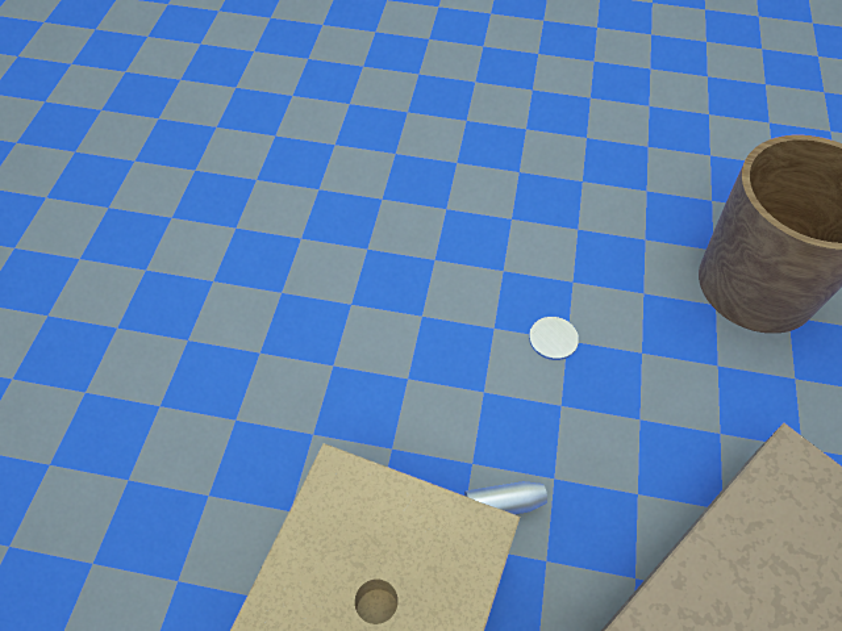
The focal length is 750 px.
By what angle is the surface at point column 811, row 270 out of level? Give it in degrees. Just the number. 87
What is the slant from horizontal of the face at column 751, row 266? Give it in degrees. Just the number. 87
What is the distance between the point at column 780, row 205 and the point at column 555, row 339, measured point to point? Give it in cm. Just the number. 11.9
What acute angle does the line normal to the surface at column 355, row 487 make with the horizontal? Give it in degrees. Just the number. 90
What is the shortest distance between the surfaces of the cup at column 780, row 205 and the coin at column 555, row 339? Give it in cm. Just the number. 6.4
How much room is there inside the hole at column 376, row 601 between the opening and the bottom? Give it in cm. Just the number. 1.3
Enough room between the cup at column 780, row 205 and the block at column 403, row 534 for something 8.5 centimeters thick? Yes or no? Yes.
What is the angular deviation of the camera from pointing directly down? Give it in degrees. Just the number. 34
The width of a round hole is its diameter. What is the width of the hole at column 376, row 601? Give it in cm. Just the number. 1.3
